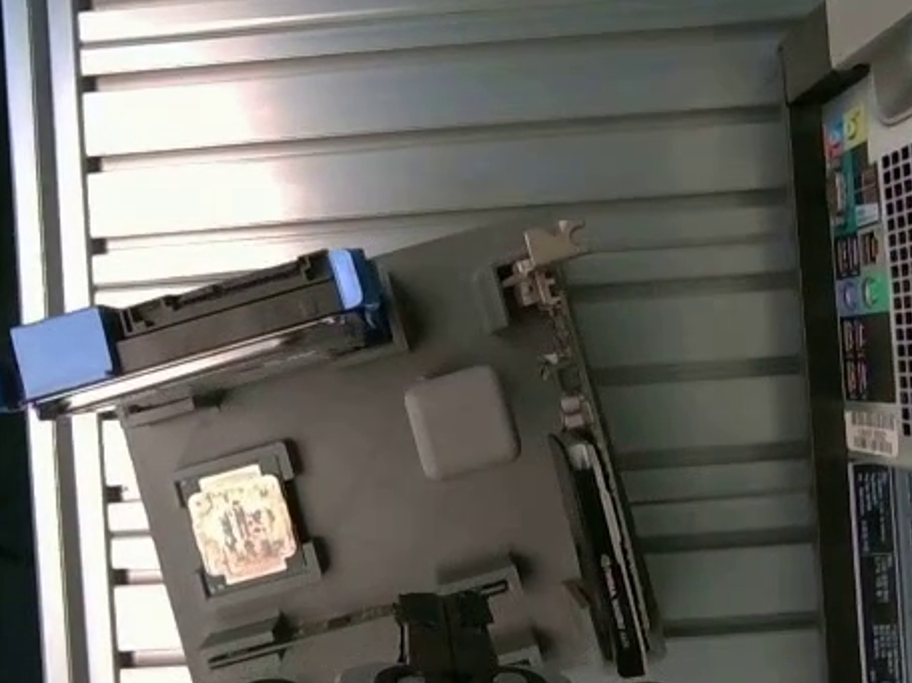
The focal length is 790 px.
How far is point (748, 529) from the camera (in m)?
0.364
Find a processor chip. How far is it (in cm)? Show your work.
Position in the image: (243, 529)
Endpoints: (229, 474), (255, 577)
Span in the image = sqrt((255 - 229)^2 + (577 - 474)^2) = 106 px
Actual span: about 4.8 cm
Distance = focal length * actual span / span in the image = 790 * 4.8 / 106 = 35.8 cm
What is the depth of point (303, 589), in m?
0.364
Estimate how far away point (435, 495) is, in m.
0.362
